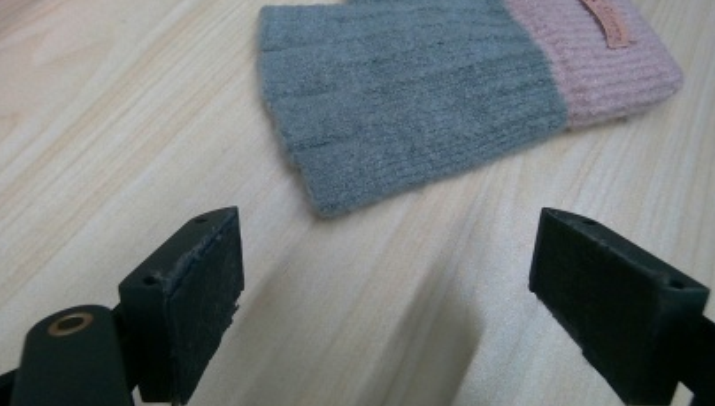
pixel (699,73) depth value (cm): 17.2
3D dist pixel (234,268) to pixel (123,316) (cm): 2.8
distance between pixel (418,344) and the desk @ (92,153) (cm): 12.2
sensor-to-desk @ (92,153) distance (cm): 12.7
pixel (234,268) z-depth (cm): 8.7
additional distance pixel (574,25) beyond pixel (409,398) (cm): 4.4
